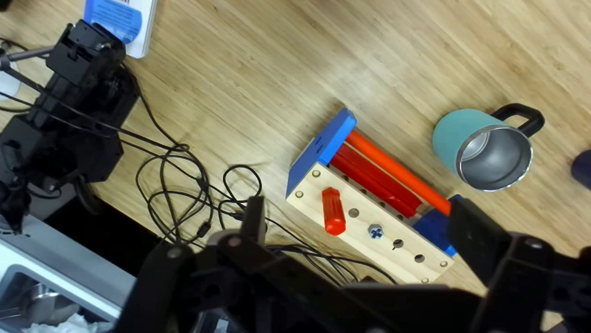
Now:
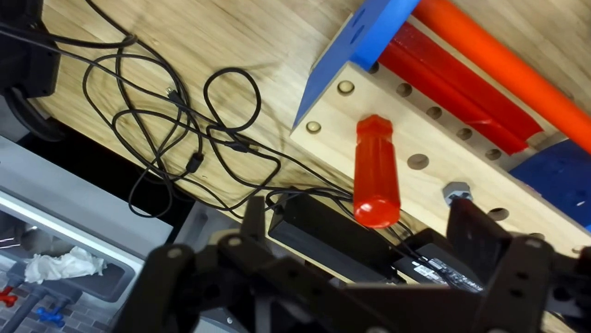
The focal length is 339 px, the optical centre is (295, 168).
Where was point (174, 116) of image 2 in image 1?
[196, 195]
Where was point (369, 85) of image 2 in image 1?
[328, 172]
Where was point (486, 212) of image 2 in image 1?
[392, 242]
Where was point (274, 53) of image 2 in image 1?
[268, 157]
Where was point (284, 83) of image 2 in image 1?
[272, 174]
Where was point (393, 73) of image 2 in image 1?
[338, 170]
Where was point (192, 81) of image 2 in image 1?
[213, 172]
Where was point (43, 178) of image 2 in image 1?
[63, 250]
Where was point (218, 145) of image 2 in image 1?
[223, 216]
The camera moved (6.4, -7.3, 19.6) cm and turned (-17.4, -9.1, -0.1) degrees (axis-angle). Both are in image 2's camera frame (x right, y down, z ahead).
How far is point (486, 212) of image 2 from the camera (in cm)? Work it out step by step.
Match in image 1: (392, 242)
Lens distortion: small
With the camera's turn undone = (392, 242) rotated by (17.4, 9.1, 0.1) degrees = (451, 139)
Shift in y = 139 - 212 = -73 px
Pixels from centre = 139 - 168 = -29 px
Depth = (focal length * move down - pixels from centre * move ahead) / shift = (339 * (-7.3) - (-29) * 19.6) / (-73) = (-2474.7 - (-568.4)) / (-73) = -1906.3 / (-73) = 26.1 cm
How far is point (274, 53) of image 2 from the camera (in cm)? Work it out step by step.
Match in image 1: (268, 157)
Lens distortion: small
With the camera's turn undone = (268, 157) rotated by (17.4, 9.1, 0.1) degrees = (323, 49)
Shift in x = 323 - 274 = 49 px
Pixels from centre = 323 - 295 = 28 px
Depth = (focal length * move right - pixels from centre * move ahead) / shift = (339 * 6.4 - 28 * 19.6) / 49 = (2169.6 - 548.8) / 49 = 1620.8 / 49 = 33.1 cm
